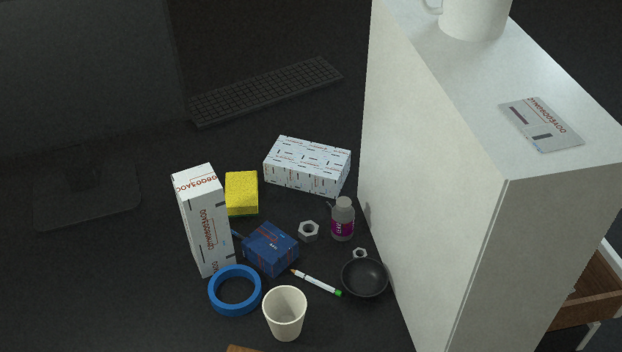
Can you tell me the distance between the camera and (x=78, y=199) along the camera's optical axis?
3.654ft

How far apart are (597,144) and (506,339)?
344 millimetres

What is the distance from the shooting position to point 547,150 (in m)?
0.53

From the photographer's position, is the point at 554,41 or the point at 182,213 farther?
the point at 554,41

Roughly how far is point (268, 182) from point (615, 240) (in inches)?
28.52

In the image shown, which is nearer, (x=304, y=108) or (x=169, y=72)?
(x=169, y=72)

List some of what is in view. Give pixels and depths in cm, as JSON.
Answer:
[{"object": "cup", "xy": [284, 310], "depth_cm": 90.9}, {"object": "box", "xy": [307, 166], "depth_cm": 110.9}]

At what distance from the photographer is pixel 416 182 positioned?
745 millimetres

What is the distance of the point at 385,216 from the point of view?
931 millimetres

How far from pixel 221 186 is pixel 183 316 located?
10.07 inches

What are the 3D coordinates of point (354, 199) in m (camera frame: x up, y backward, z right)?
(-0.052, -1.120, 0.094)

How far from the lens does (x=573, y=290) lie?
834 mm

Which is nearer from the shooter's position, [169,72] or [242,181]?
[169,72]

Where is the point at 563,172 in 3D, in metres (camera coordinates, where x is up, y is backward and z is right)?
(0.003, -0.506, 0.247)

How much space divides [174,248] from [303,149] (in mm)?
347

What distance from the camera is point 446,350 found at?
0.74m

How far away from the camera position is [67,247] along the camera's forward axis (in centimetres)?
103.4

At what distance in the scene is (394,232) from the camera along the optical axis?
34.96 inches
